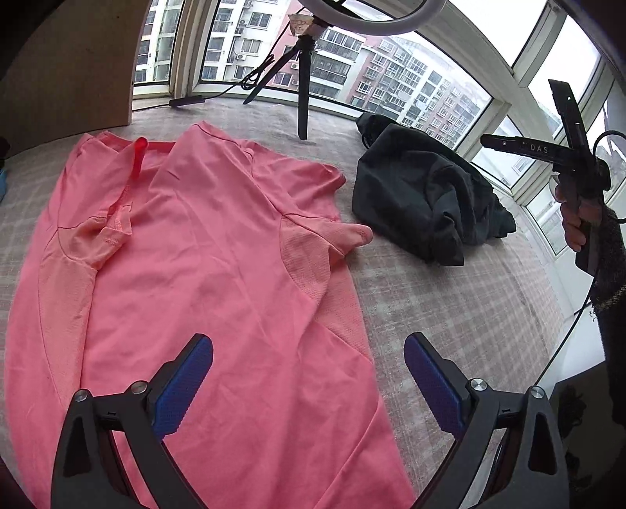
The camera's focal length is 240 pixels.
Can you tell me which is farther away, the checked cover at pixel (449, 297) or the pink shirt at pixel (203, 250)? The checked cover.
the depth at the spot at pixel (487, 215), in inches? Roughly 15.5 inches.
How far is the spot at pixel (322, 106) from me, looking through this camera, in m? Roughly 0.482 meters.
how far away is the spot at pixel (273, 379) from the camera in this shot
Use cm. Roughly 15.5 centimeters.
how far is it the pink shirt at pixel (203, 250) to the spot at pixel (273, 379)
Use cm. Roughly 12.0 centimeters.
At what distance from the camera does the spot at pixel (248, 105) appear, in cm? Roughly 40.2 centimeters.
